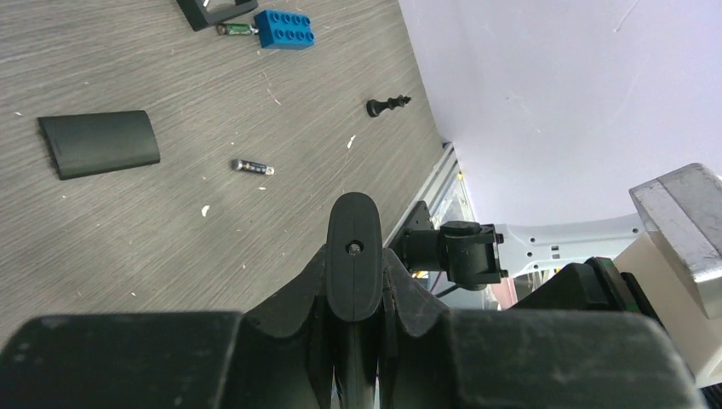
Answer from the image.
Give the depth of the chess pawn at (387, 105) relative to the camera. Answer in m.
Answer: 0.514
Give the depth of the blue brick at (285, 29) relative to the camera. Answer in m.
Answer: 0.375
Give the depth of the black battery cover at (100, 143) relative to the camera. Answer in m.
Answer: 0.243
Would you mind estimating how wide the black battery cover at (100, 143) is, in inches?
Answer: 1.5
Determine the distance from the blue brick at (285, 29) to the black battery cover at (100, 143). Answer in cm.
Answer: 21.5
